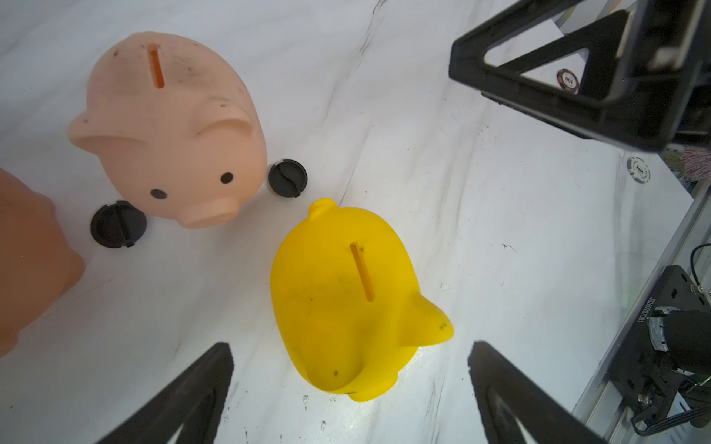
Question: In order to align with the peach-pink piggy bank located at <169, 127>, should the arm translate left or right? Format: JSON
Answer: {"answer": "left"}

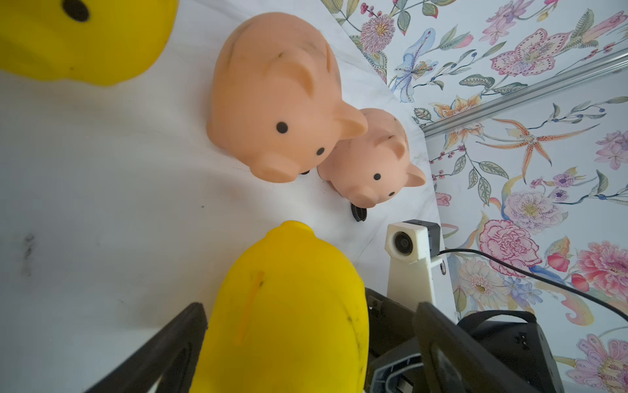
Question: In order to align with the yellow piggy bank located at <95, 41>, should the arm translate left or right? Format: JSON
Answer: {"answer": "left"}

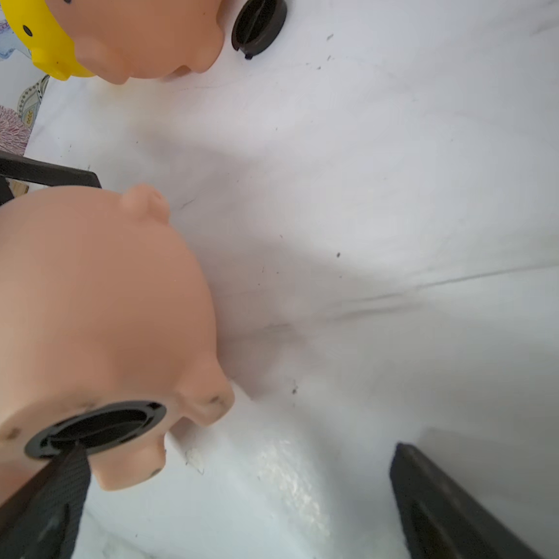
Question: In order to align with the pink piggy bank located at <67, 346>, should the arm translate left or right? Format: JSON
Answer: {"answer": "left"}

